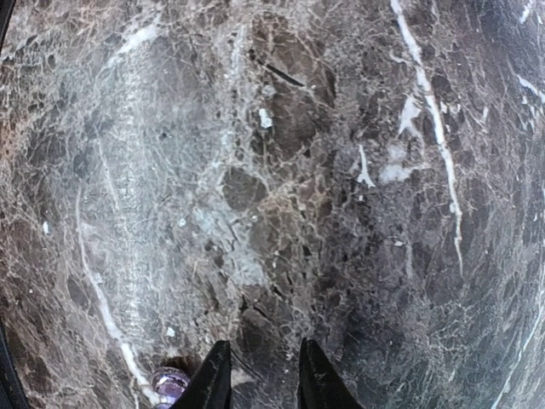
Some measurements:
How far away does point (79, 14) sit from the point where this was shot in cm? Round it. Spell it out.
Answer: Ten centimetres
In the actual world, point (321, 334) is how far from point (444, 251) in cm? Round it. Spell it out.
Answer: Seven centimetres
please estimate depth for point (247, 321)
(Unit: cm) Round it. Spell it out.
Answer: Twelve centimetres
Could you estimate how far point (444, 251) is from the camera in cm? Round it. Spell it out.
Answer: Twelve centimetres
I'm wondering how far point (134, 157) is from point (79, 14). (Unit: cm) Round it. Spell it out.
Answer: Eight centimetres
camera to point (134, 157) distance pls
(Unit: cm) Round it. Spell it out.
Answer: Eleven centimetres
